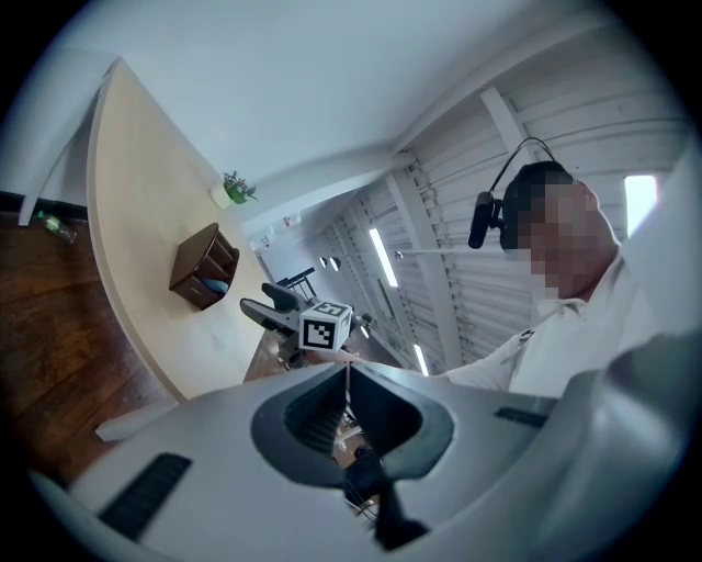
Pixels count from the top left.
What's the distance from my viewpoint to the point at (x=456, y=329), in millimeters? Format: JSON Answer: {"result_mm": 2784}
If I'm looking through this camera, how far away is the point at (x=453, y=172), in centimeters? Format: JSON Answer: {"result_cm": 153.9}
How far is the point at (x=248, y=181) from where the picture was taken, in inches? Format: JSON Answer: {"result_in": 46.1}
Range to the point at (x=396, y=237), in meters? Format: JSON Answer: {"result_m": 3.289}
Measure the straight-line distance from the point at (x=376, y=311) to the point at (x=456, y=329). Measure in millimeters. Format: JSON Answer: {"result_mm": 2302}
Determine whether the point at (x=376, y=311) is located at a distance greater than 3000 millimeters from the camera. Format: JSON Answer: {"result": true}
